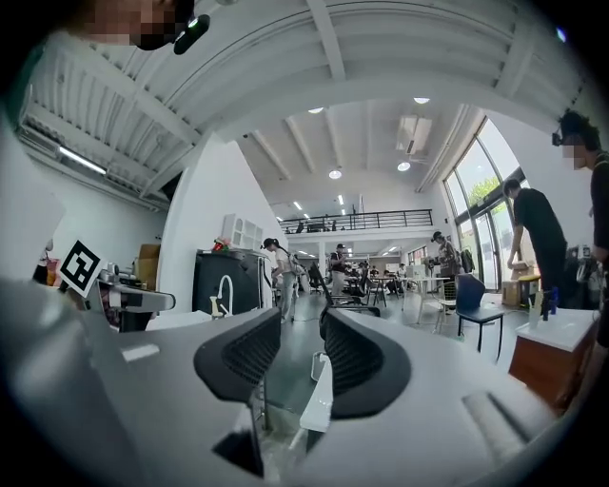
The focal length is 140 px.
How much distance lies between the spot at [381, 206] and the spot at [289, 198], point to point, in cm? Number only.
417.4

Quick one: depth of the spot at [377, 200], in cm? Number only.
567.6

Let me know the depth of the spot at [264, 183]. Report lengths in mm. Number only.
6914

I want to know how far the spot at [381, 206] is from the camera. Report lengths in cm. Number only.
560.9

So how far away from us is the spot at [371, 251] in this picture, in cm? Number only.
645.0

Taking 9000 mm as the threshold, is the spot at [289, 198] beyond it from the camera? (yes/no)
no

